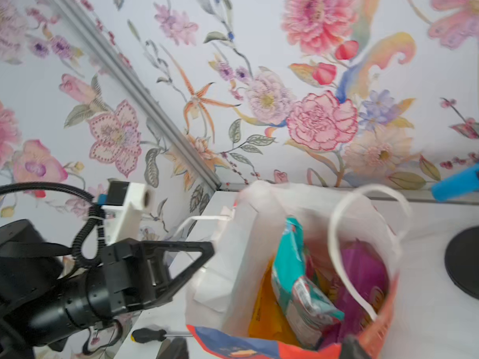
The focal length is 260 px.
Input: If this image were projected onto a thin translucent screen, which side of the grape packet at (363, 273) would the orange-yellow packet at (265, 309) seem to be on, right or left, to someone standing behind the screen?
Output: Right.
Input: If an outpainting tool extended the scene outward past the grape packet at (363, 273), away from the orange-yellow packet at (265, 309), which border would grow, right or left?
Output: Right.
